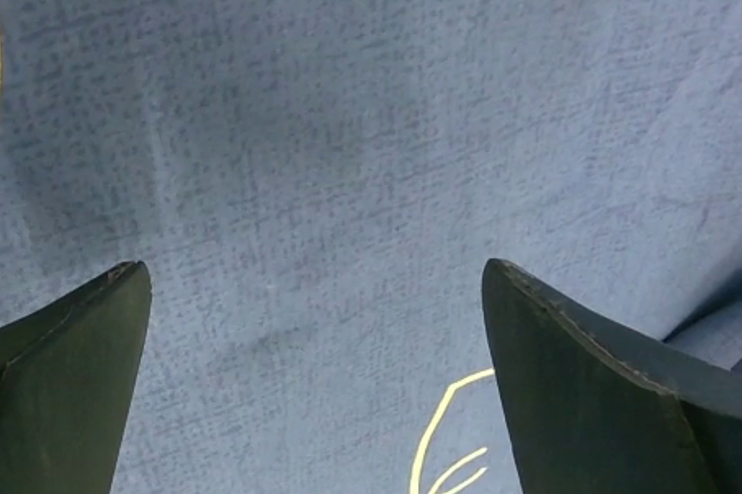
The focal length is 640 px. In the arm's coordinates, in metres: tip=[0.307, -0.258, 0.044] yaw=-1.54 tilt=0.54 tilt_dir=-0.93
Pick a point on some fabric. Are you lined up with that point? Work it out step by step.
Fabric: pixel (339, 53)
Going straight down, the gripper lands at: (272, 221)
Gap right in the image ~ 0.018 m
Gap up in the image ~ 0.044 m
Image right, in the arm's axes = (cos(yaw), sin(yaw)) = (cos(-1.54), sin(-1.54)) = (0.031, -1.000)
Image up, in the arm's axes = (-sin(yaw), cos(yaw)) = (1.000, 0.031)
Move = gap right * image right + gap up * image up = 0.018 * (0.031, -1.000) + 0.044 * (1.000, 0.031) = (0.045, -0.017) m
Goal = tip + move = (0.307, -0.258) + (0.045, -0.017) = (0.352, -0.275) m
Length of the move = sqrt(0.045**2 + (-0.017)**2) = 0.048 m
Lined up (within 0.02 m)? 0.048 >= 0.02, so no
